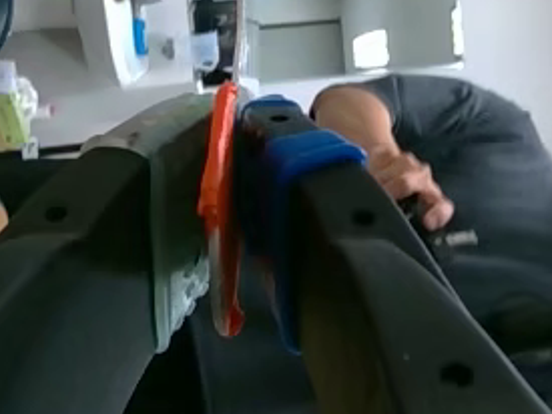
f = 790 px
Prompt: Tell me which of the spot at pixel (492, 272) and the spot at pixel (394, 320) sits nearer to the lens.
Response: The spot at pixel (394, 320)

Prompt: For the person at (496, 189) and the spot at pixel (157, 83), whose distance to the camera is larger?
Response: The spot at pixel (157, 83)

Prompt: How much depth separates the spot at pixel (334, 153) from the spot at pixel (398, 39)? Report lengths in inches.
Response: 116.4 in

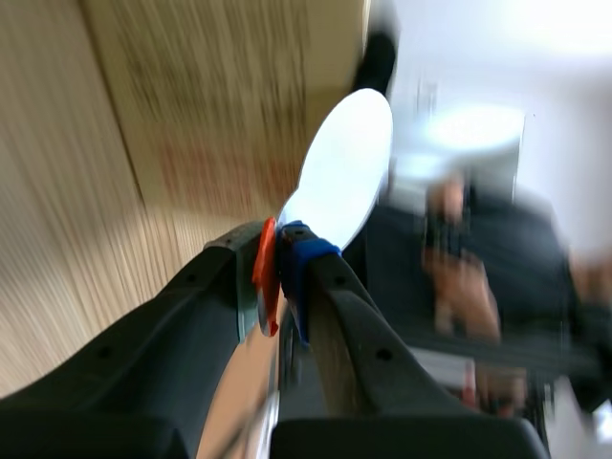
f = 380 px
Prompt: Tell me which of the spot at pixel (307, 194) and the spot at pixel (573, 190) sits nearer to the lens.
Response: The spot at pixel (307, 194)

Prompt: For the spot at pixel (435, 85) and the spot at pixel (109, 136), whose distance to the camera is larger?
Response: The spot at pixel (435, 85)

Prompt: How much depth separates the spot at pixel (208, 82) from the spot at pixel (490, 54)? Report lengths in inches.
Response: 82.3 in

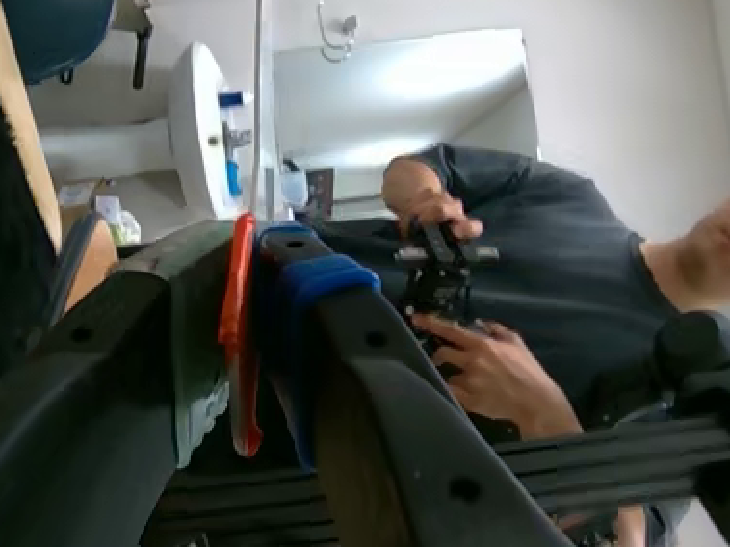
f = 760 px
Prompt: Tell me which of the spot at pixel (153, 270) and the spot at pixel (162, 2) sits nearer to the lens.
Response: The spot at pixel (153, 270)

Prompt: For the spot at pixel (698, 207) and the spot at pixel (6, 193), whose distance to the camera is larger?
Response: The spot at pixel (698, 207)

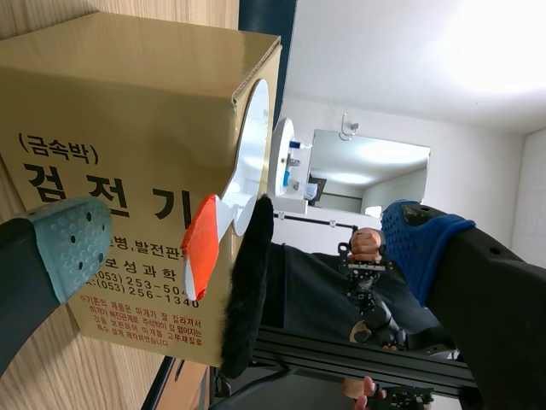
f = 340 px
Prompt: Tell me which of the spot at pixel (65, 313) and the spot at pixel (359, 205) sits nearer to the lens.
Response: The spot at pixel (65, 313)

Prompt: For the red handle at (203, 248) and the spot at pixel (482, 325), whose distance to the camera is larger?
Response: The red handle at (203, 248)

